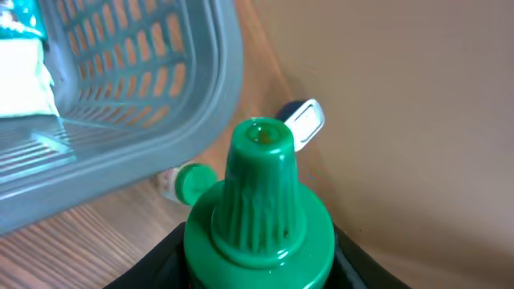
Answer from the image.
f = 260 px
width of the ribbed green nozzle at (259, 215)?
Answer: The breadth of the ribbed green nozzle at (259, 215) is about 20 mm.
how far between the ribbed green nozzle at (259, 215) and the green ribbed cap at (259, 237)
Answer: Measured in 3D, the distance from the ribbed green nozzle at (259, 215) to the green ribbed cap at (259, 237) is 6 mm.
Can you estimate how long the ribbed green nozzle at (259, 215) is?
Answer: The actual length of the ribbed green nozzle at (259, 215) is close to 39 mm.
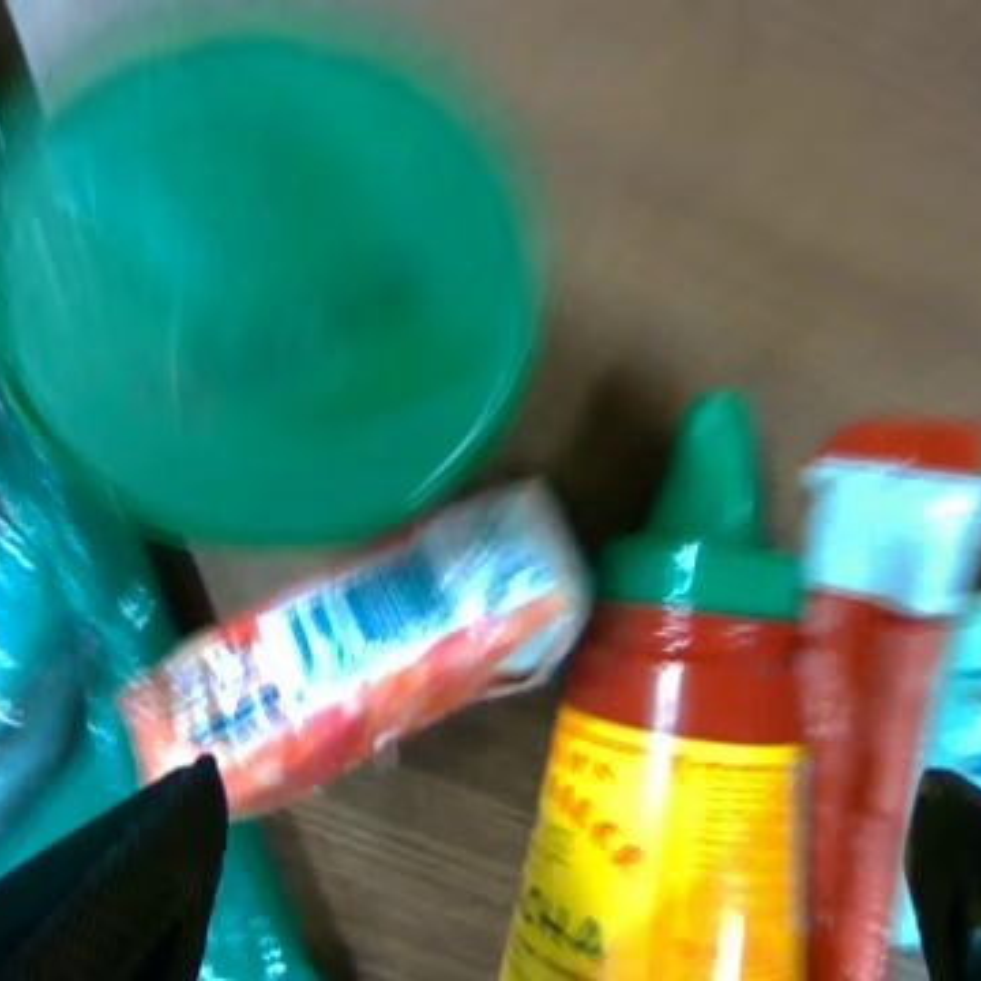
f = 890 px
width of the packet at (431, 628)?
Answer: The breadth of the packet at (431, 628) is about 27 mm.
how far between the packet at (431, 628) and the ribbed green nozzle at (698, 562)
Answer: Measured in 3D, the distance from the packet at (431, 628) to the ribbed green nozzle at (698, 562) is 49 mm.
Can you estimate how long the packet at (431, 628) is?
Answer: The actual length of the packet at (431, 628) is close to 75 mm.
